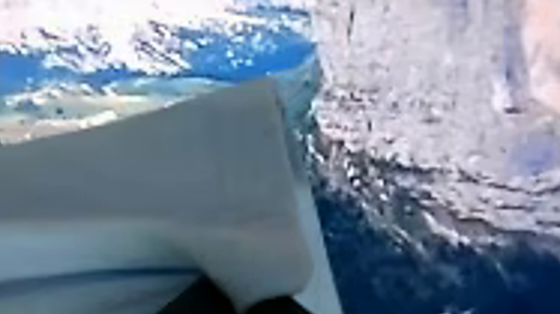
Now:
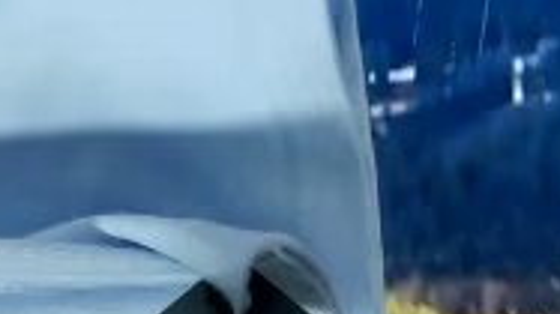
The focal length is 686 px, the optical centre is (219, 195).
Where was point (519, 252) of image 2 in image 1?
out of view
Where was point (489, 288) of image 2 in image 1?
out of view
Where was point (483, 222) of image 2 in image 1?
out of view
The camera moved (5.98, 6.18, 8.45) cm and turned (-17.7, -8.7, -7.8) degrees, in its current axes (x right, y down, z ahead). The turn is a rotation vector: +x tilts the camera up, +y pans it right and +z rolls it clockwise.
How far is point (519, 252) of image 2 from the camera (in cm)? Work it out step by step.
Same point in image 1: out of view, so can't triangulate
Depth ≈ 23.1 cm
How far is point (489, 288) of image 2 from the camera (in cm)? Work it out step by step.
Same point in image 1: out of view, so can't triangulate
Depth ≈ 23.7 cm
